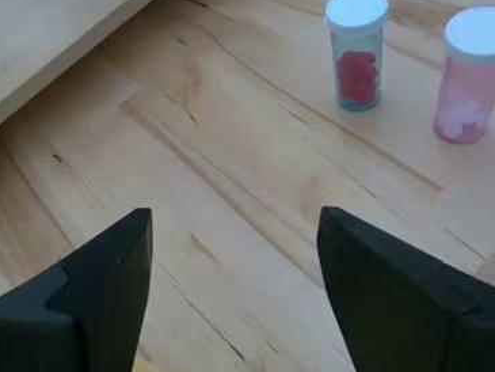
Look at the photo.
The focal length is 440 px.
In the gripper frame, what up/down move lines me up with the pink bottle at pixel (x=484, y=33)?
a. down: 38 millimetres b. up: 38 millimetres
b
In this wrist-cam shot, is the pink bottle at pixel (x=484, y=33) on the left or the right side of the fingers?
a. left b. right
b
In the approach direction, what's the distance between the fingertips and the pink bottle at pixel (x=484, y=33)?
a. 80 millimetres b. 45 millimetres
a
